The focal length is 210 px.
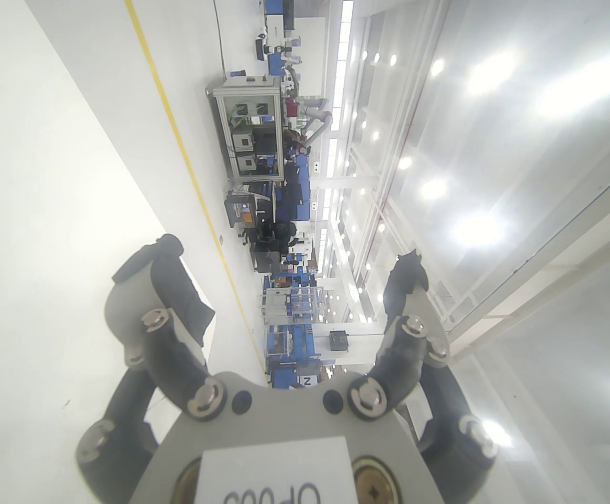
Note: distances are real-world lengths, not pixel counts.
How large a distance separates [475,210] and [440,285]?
6.473ft

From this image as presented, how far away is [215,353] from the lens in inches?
104.17

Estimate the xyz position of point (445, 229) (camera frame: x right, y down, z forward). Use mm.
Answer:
(3302, -457, 4604)

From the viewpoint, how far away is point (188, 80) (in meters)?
2.187

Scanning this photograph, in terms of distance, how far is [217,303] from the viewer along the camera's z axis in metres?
2.794

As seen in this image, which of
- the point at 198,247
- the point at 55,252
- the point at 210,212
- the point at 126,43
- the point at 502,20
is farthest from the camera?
the point at 502,20

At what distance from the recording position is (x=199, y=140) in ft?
7.868

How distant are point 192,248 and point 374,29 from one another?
6790 millimetres

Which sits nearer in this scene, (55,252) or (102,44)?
(55,252)

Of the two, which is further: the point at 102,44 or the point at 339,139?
the point at 339,139

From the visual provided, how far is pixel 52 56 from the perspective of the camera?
0.309 meters

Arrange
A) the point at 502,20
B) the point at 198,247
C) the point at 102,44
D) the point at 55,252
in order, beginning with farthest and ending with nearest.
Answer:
the point at 502,20
the point at 198,247
the point at 102,44
the point at 55,252

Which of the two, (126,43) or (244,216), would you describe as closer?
(126,43)

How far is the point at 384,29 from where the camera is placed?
4.987 metres

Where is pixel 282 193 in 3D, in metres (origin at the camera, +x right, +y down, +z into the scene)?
(-0.179, -0.971, 3.590)

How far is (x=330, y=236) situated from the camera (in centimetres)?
689.4

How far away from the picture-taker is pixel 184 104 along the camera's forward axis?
6.844ft

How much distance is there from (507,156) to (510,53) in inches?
56.50

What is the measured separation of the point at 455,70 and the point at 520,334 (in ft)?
16.048

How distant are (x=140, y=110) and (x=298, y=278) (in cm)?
592.6

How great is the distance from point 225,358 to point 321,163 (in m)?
5.729

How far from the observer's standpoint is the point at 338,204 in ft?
22.414

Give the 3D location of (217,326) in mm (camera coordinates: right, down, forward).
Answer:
(-981, 978, 2731)
